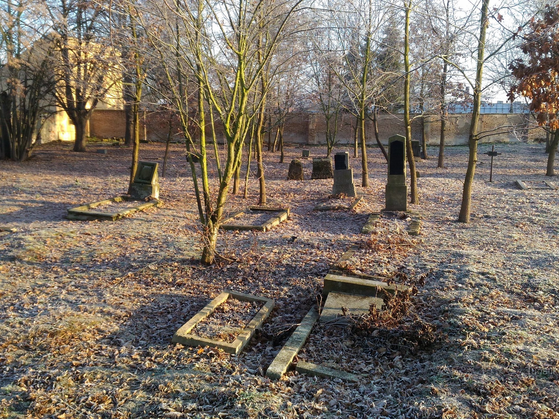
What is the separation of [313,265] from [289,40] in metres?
4.71

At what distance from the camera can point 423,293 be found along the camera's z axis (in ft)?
16.9

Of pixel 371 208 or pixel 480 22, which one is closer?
pixel 480 22

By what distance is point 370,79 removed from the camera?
12.1m

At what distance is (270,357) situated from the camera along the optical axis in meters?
4.00

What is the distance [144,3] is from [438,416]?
6491mm

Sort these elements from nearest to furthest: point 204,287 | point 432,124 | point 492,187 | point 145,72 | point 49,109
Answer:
point 204,287, point 145,72, point 492,187, point 49,109, point 432,124

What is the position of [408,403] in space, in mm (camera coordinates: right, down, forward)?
(857, 1286, 3171)

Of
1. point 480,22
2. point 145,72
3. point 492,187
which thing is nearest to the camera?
point 480,22

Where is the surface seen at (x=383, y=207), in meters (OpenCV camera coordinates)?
(2.36, -0.05, 10.87)

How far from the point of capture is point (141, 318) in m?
4.73

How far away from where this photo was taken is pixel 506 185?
1441 cm

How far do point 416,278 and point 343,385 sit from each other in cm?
242

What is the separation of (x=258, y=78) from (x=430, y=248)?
11.4 feet

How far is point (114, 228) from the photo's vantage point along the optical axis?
8.50 m

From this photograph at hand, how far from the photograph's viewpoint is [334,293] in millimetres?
5068

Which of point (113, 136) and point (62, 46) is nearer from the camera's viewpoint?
point (62, 46)

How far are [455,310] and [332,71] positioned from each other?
12.3 metres

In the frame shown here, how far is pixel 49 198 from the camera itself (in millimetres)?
11338

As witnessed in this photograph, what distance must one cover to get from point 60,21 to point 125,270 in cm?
890

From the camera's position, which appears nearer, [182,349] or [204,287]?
[182,349]

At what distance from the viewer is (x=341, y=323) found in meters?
4.47

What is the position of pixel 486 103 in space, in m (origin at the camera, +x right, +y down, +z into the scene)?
(5.68, -2.92, 13.16)
